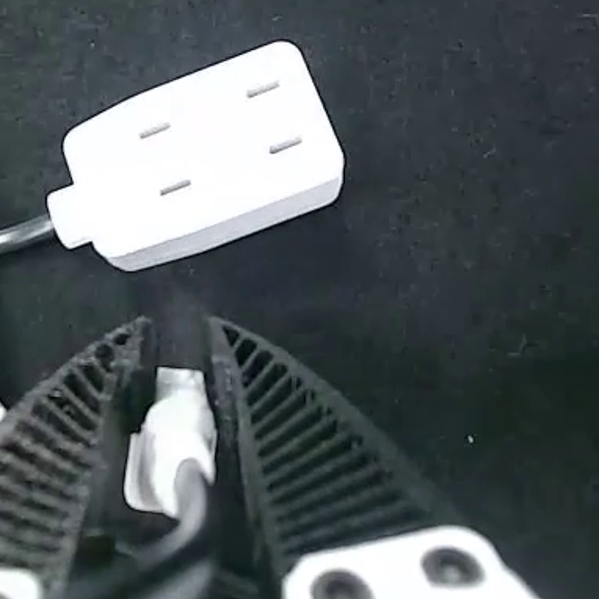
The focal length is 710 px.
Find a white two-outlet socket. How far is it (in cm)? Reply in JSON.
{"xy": [203, 160], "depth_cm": 14.0}
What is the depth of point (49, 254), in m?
0.152
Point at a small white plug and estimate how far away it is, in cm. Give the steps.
Position in the image: (168, 435)
Endpoints: (165, 514), (184, 369)
Apparent span = √((184 − 165)² + (514 − 369)²) = 146 px
Physical span ≈ 2.5 cm
Depth = focal length × physical span / apparent span = 710 × 2.5 / 146 = 12.2 cm
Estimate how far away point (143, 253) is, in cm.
14.1
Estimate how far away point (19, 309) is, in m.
0.149
